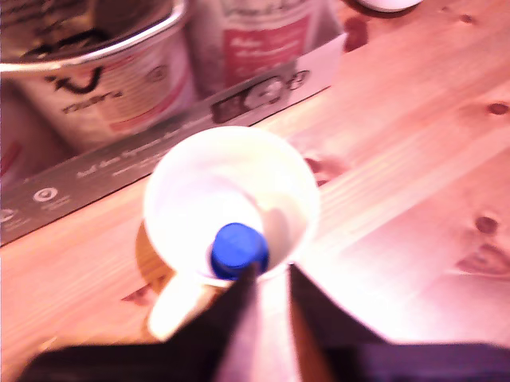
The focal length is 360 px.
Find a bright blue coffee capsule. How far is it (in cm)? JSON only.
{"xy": [240, 246], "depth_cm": 19.5}
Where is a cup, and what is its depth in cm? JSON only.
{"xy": [229, 174], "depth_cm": 22.1}
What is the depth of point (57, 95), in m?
0.175
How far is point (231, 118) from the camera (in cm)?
25.7
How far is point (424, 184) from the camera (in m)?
0.266
